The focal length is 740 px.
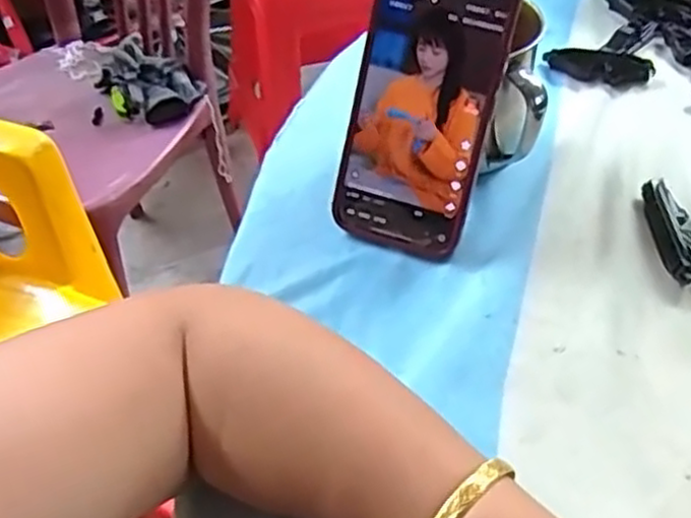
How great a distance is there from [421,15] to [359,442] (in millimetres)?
237

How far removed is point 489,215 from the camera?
445 millimetres

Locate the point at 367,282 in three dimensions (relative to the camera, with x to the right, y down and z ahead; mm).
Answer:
(13, 13, 412)

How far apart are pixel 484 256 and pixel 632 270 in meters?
0.09

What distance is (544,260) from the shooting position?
0.42 m

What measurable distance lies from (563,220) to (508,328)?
94mm

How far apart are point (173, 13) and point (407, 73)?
164.0 centimetres

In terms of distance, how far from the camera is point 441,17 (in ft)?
1.29

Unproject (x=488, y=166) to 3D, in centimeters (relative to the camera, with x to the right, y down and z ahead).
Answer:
(9.1, -5.9, 46.4)

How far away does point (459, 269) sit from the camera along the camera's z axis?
41.5 cm

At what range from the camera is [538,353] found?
0.37 meters

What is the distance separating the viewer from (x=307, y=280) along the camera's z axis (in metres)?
0.42

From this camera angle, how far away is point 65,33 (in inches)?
55.14

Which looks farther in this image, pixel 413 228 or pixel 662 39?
pixel 662 39

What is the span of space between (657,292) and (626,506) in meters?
0.14

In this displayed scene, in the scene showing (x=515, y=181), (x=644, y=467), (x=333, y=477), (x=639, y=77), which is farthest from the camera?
(x=639, y=77)

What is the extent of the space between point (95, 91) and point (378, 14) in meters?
0.99

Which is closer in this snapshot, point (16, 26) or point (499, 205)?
point (499, 205)

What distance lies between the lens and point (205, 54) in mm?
1245

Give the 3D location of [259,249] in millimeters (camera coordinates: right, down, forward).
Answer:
(-48, -6, 443)

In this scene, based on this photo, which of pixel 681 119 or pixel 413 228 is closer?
pixel 413 228

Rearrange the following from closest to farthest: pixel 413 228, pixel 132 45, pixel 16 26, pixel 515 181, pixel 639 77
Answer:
pixel 413 228 < pixel 515 181 < pixel 639 77 < pixel 132 45 < pixel 16 26

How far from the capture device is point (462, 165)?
1.329ft
